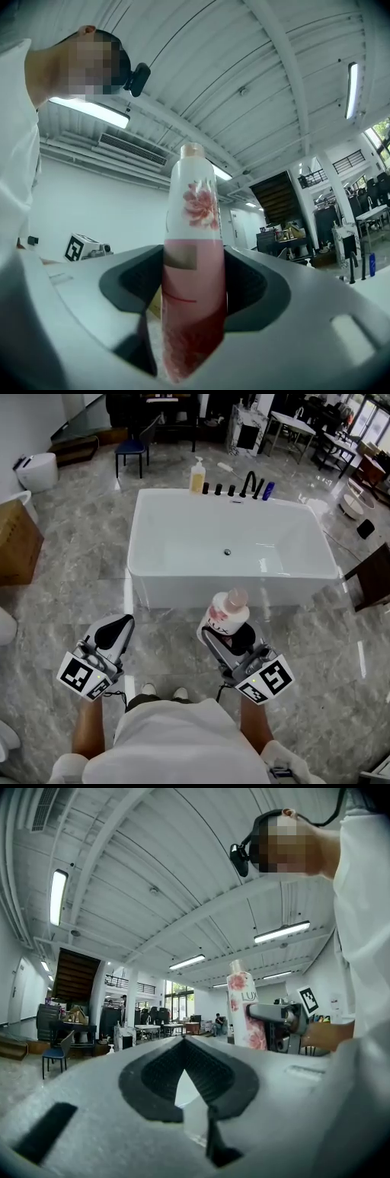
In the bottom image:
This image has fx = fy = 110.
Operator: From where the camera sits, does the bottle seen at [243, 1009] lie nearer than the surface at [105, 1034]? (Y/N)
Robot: Y
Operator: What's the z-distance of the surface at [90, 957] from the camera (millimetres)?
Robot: roughly 2699 mm
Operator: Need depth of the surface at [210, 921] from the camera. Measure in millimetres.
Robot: roughly 2099 mm
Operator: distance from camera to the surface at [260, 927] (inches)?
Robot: roughly 89.6 in
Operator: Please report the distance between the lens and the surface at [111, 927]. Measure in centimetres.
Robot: roughly 191.6 cm
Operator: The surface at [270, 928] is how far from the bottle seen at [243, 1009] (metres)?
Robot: roughly 2.943 m
